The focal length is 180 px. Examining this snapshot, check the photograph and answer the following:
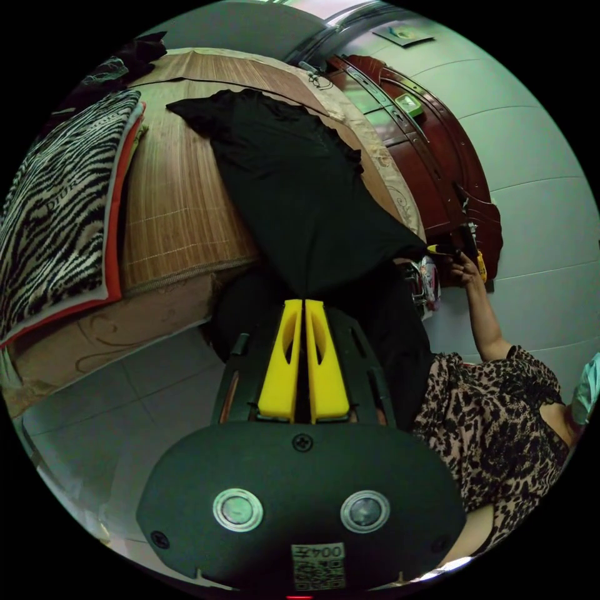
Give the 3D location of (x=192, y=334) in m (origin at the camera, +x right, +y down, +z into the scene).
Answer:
(-0.481, 0.130, 0.684)

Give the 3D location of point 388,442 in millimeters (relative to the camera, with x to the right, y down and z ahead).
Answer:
(29, 46, 44)

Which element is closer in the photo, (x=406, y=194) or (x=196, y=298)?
(x=196, y=298)

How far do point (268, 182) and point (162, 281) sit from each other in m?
0.304

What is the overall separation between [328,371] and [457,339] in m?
1.479

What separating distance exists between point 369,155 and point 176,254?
1103 millimetres

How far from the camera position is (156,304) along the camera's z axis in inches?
8.61

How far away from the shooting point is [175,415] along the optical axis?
586 millimetres

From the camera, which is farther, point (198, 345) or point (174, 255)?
point (198, 345)

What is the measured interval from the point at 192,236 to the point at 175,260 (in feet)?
0.162

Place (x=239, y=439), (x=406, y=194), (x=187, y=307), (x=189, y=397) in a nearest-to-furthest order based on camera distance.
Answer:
(x=239, y=439)
(x=187, y=307)
(x=189, y=397)
(x=406, y=194)

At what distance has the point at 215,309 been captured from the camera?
0.298 meters

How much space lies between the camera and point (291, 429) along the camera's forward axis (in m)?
0.049

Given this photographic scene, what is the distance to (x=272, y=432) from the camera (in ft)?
0.157

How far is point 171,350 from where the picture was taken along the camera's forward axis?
0.626m

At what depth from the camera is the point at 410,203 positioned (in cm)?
80.1

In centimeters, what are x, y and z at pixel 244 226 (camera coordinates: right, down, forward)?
(-10.7, -14.7, 30.2)

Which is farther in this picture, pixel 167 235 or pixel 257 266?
pixel 257 266

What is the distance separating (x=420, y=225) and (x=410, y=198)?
17.6 cm

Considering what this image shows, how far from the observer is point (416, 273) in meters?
0.861

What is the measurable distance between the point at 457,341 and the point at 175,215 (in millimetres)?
1622

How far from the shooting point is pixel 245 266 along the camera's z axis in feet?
0.981

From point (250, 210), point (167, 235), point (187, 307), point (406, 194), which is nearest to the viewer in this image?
point (167, 235)
